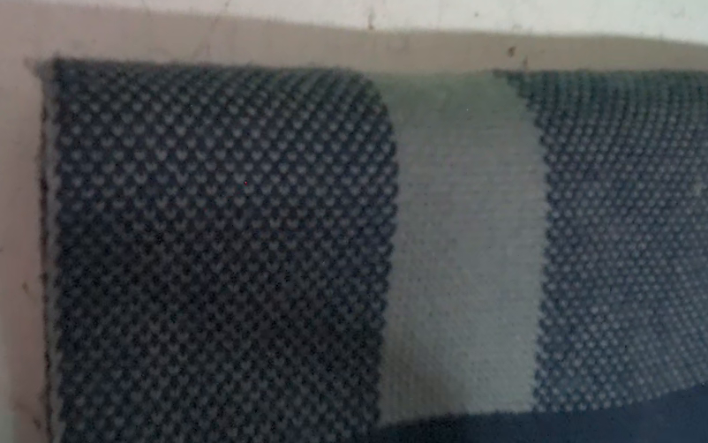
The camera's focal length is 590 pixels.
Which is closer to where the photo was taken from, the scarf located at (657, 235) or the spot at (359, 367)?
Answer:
That's the spot at (359, 367).
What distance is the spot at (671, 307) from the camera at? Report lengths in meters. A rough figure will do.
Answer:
The spot at (671, 307) sits about 0.13 meters away.
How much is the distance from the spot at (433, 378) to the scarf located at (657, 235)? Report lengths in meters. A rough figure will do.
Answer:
approx 0.05 meters
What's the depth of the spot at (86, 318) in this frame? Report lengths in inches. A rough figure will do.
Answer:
The camera is 3 inches from the spot at (86, 318).
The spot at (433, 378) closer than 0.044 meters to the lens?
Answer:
nope
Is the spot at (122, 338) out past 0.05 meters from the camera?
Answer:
yep
